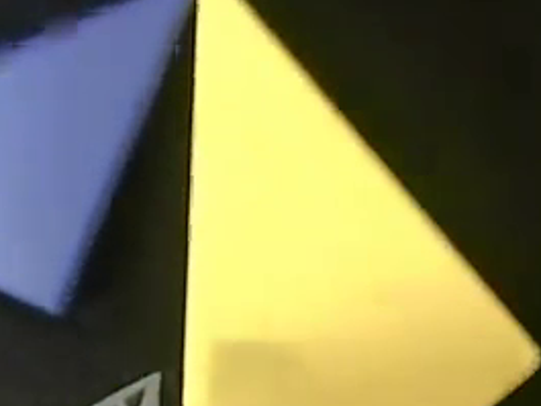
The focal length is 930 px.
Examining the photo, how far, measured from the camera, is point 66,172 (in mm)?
129

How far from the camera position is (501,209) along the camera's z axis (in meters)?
0.135

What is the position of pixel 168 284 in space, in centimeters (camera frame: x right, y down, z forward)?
(-1.5, 1.2, 13.5)

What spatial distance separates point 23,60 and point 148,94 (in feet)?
0.059

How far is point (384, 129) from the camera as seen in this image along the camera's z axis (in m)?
0.133

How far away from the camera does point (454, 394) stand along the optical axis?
5.10 inches

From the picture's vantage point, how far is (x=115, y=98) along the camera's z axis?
0.129m

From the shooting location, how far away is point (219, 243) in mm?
124

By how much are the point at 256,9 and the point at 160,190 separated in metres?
0.029

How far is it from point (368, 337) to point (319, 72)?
1.47 inches

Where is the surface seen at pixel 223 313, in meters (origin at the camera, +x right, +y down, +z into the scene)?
(-0.006, 0.015, 0.124)

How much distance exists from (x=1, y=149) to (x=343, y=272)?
0.167ft

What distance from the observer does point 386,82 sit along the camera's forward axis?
0.133 meters

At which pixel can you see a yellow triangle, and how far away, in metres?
(325,358), 0.125 metres

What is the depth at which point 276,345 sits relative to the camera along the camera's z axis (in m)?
0.125
